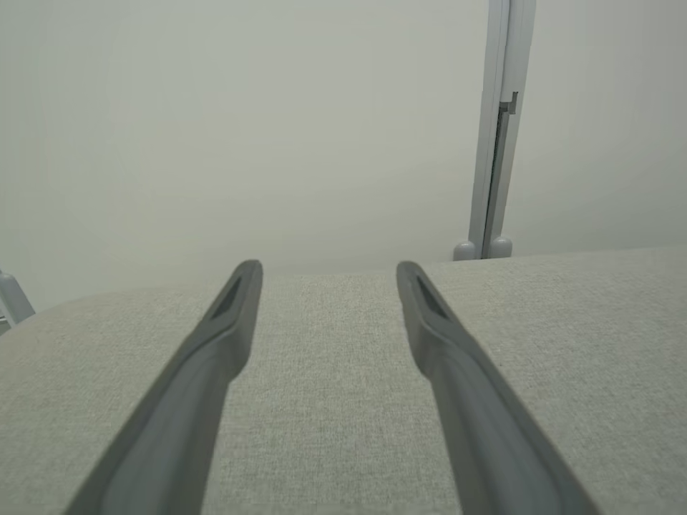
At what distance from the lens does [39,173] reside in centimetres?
61.7

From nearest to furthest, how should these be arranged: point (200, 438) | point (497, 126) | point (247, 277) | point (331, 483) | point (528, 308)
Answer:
point (200, 438), point (247, 277), point (331, 483), point (528, 308), point (497, 126)

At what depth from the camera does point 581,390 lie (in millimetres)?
215

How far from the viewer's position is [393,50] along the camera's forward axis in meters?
0.52

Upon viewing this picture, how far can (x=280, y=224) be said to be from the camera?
0.66 meters

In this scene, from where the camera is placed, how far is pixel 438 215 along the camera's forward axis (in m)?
0.65

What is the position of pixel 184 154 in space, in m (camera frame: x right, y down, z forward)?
(-0.274, -0.179, 0.598)

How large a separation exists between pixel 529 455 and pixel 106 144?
0.73 metres

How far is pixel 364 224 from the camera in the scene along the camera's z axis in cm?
65.8

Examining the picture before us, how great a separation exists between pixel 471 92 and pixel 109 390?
1.953 ft

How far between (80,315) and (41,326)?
4.1 cm

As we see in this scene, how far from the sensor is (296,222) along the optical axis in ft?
2.16

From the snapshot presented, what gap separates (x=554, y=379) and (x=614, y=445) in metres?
0.05

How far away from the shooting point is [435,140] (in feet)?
1.91

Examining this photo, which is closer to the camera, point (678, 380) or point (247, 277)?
point (247, 277)

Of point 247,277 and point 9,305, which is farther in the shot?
point 9,305

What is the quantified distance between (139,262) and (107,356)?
474mm

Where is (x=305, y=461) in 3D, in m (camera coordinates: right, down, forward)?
(-0.021, 0.112, 0.194)

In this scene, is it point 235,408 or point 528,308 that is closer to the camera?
point 235,408

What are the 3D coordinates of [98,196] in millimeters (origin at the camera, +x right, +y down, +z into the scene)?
(-456, -114, 638)

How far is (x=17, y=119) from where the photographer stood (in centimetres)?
56.8

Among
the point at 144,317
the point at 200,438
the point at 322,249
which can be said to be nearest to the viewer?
the point at 200,438

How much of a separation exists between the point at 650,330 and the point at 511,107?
16.96 inches
